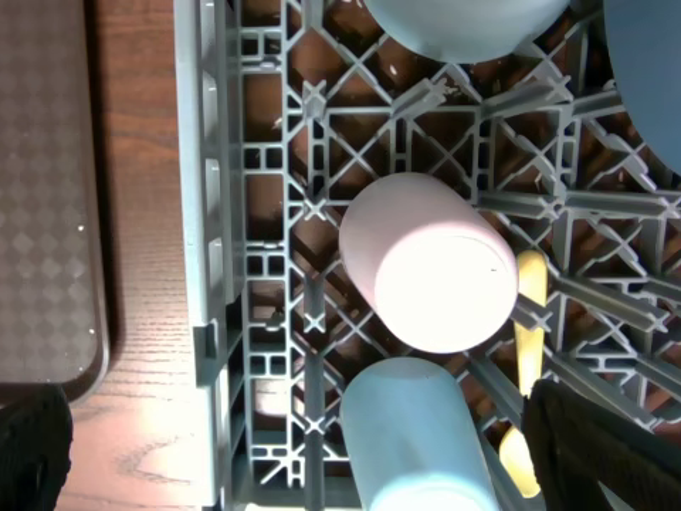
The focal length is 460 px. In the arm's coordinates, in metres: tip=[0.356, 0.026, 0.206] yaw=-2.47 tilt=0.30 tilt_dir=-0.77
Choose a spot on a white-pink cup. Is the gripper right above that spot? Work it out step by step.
White-pink cup: at (429, 261)
Spot straight below the gripper: (301, 267)
Gap right in the image: about 0.050 m
Gap up in the image: about 0.021 m
Image right, in the arm's axes = (cos(yaw), sin(yaw)) = (cos(-2.47), sin(-2.47)) = (-0.783, -0.622)
Image up, in the arm's axes = (-sin(yaw), cos(yaw)) = (0.622, -0.783)
Move = gap right * image right + gap up * image up = 0.050 * (-0.783, -0.622) + 0.021 * (0.622, -0.783) = (-0.026, -0.048) m
Goal = tip + move = (0.356, 0.026) + (-0.026, -0.048) = (0.330, -0.022) m
Length of the move = sqrt((-0.026)^2 + (-0.048)^2) = 0.055 m
Lined up (within 0.02 m)? 0.055 >= 0.02, so no
